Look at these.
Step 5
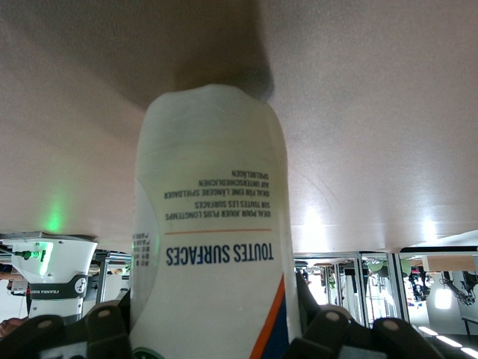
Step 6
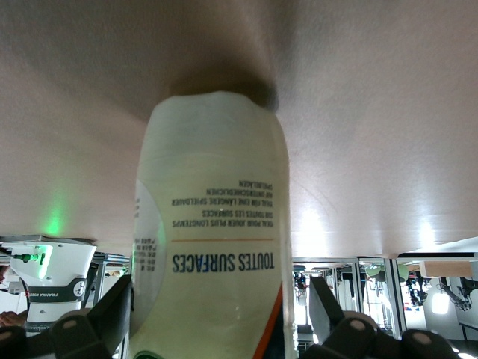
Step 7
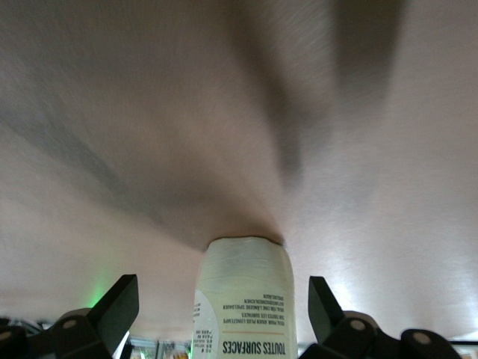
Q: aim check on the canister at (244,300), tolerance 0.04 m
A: Yep.
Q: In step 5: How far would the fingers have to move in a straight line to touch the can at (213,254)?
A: Approximately 0.069 m.
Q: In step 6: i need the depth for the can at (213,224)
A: Approximately 0.110 m.
